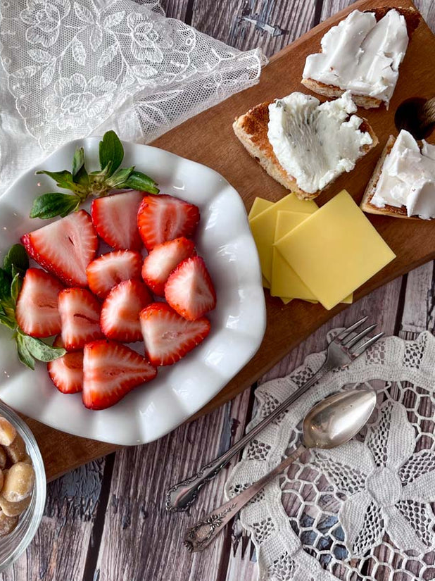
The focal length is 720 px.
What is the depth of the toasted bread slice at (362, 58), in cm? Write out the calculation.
Opposite edges: (306, 58), (403, 58)
True span: about 5.9 cm
Span in pixels = 403 - 306 = 97 px
Depth = focal length * true span / span in pixels = 720 * 5.9 / 97 = 43.8 cm
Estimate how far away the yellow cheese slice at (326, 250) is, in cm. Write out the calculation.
Opposite edges: (300, 280), (371, 223)
True span: about 5.4 cm
Span in pixels = sqrt((371 - 300)^2 + (280 - 223)^2) = 91 px
Depth = focal length * true span / span in pixels = 720 * 5.4 / 91 = 42.7 cm
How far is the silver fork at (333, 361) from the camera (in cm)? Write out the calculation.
Opposite edges: (165, 506), (370, 325)
True span: about 17.2 cm
Span in pixels = sqrt((370 - 165)^2 + (506 - 325)^2) = 273 px
Depth = focal length * true span / span in pixels = 720 * 17.2 / 273 = 45.4 cm
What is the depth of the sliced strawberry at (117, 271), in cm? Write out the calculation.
Opposite edges: (88, 284), (141, 255)
True span: about 3.4 cm
Span in pixels = sqrt((141 - 88)^2 + (284 - 255)^2) = 60 px
Depth = focal length * true span / span in pixels = 720 * 3.4 / 60 = 40.8 cm
